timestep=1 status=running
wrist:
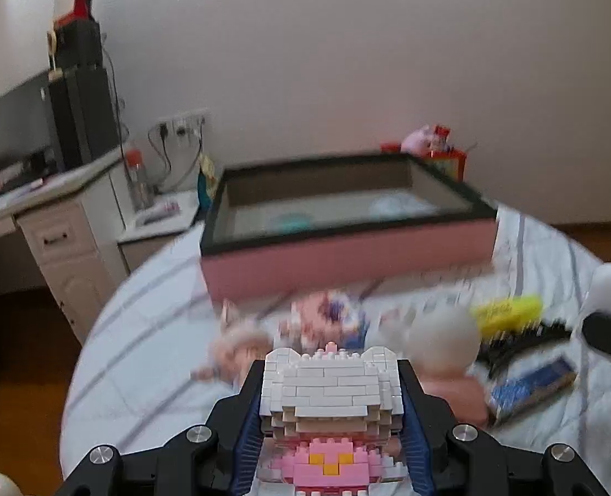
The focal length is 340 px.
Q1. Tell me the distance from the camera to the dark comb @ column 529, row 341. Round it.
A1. 20 centimeters

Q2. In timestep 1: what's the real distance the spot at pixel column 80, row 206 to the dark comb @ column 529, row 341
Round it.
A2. 113 centimeters

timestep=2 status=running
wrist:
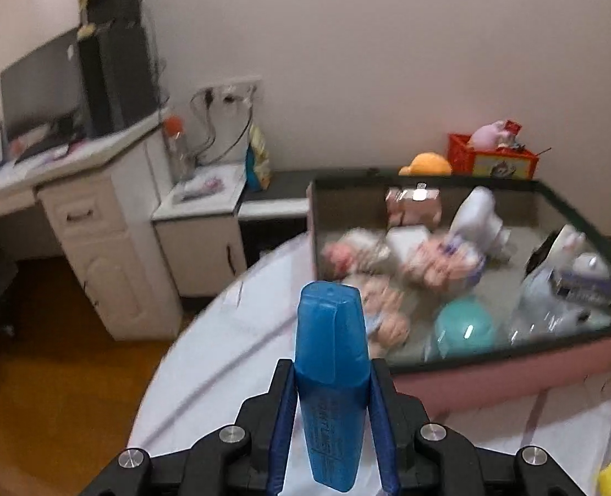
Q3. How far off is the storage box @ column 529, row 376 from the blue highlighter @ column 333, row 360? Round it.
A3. 15 centimeters

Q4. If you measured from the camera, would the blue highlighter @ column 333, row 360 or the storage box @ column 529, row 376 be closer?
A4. the blue highlighter

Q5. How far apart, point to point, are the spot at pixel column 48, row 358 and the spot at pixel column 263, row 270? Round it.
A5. 139 centimeters

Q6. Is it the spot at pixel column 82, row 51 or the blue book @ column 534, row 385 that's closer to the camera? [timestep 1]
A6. the blue book @ column 534, row 385

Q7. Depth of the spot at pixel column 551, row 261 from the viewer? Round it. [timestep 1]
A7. 29 centimeters

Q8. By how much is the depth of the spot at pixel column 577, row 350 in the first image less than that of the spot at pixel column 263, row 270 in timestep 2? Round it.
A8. 12 centimeters

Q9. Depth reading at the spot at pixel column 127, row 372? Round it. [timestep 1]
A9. 22 centimeters

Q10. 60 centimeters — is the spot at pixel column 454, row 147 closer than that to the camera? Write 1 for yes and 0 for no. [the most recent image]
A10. 0

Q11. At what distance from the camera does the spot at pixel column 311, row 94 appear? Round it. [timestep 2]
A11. 119 centimeters

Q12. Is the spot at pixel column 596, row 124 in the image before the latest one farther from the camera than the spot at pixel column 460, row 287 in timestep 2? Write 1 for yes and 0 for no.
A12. 1

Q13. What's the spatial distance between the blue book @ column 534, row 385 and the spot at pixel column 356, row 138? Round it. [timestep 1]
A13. 139 centimeters

